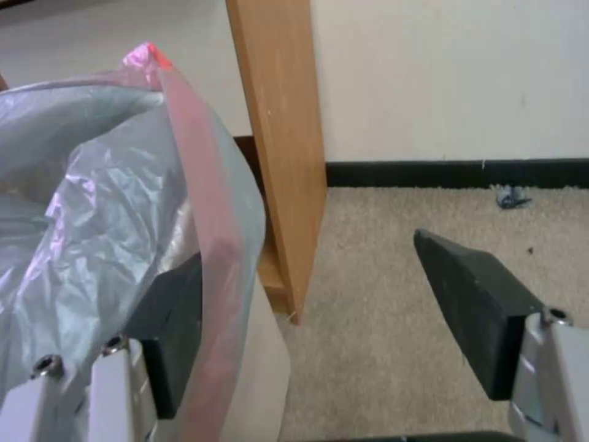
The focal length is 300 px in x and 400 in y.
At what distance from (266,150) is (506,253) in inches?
18.65

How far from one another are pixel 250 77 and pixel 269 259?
26.2 cm

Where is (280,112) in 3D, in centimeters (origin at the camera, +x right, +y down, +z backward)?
(-2.4, -12.8, -46.3)

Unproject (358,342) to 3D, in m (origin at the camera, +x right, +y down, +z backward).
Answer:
(0.105, 0.153, -0.503)

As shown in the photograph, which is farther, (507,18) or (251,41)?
(507,18)

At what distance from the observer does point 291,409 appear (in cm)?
45.5

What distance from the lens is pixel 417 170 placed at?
706 mm

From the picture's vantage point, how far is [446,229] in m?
0.618

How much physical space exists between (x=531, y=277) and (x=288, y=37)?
20.43 inches

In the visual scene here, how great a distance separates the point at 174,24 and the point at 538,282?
2.072ft

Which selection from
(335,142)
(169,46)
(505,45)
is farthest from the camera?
(335,142)

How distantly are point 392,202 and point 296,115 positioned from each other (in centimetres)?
29.8

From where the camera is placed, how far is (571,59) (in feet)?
1.730

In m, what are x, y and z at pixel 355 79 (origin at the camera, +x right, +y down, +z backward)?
(0.128, -0.230, -0.641)

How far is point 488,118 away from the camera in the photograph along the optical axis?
24.03 inches

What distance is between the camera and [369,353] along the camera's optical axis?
489 mm

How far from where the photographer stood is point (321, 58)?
637mm

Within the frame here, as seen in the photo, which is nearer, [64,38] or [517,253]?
[64,38]

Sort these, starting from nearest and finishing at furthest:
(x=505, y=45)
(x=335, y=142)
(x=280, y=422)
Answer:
(x=280, y=422)
(x=505, y=45)
(x=335, y=142)

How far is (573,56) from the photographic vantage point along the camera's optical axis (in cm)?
52.4

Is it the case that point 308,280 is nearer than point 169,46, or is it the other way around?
point 169,46

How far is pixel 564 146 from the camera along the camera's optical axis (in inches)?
23.61

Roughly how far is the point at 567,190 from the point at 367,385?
548 millimetres
